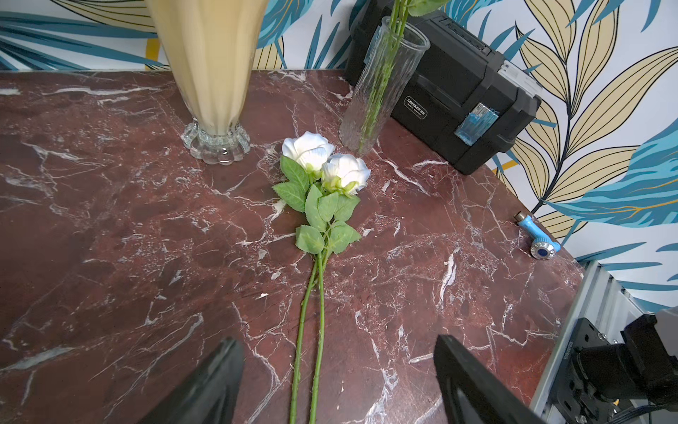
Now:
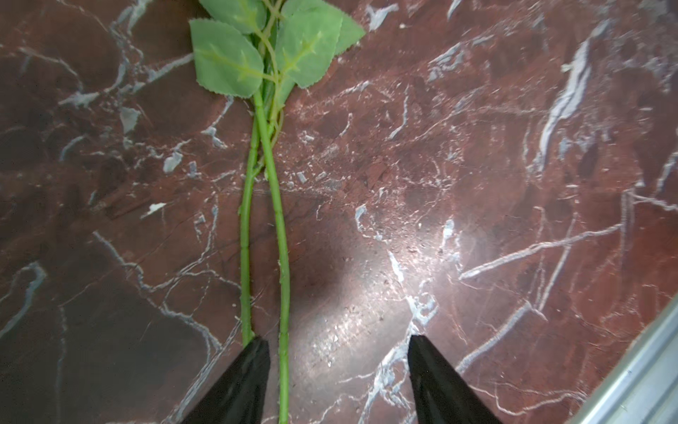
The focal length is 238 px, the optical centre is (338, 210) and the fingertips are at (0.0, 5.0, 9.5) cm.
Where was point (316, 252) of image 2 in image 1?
[335, 332]
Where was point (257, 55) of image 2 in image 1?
[322, 239]
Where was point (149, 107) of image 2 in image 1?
[271, 250]
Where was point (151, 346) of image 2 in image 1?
[242, 374]
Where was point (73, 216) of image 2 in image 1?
[225, 292]
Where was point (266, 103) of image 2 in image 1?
[322, 257]
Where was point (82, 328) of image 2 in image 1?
[209, 356]
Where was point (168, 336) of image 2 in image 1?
[253, 369]
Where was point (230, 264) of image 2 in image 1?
[292, 331]
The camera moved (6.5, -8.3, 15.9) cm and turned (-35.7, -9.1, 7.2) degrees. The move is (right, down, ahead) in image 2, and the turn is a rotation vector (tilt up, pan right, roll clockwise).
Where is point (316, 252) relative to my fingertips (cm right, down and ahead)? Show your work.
In image 1: (335, 332)
Lens distortion: small, but non-square pixels can throw off triangulation
Depth ≈ 15.2 cm
Right of the camera ≈ -1.4 cm
Down from the camera ≈ 2.5 cm
From the fingertips = (right, down, depth) - fingertips = (-1.4, 2.5, 15.2) - (0.0, 5.0, 9.5) = (-1.4, -2.5, 5.7) cm
If I closed now, would that point be between the fingertips? no
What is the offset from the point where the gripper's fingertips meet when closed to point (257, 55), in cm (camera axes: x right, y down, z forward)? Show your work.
In image 1: (322, 239)
Lens distortion: small
Corrected for the turn = (322, 239) rotated by (35.7, 9.1, -7.2) degrees = (355, 79)
Parallax in x = 355 - 257 = 98 px
Pixels from centre = 355 - 338 = 17 px
Depth = (focal length · move right - pixels from centre · move ahead) / parallax = (238 · 6.5 - 17 · 15.9) / 98 = (1547 - 270.3) / 98 = 1276.7 / 98 = 13.0 cm
Right of the camera ≈ -4.5 cm
Down from the camera ≈ -7.9 cm
From the fingertips = (right, down, depth) - fingertips = (-4.5, -7.9, 13.0) - (0.0, 5.0, 9.5) = (-4.5, -12.9, 3.5) cm
If I closed now, would that point be between the fingertips? no
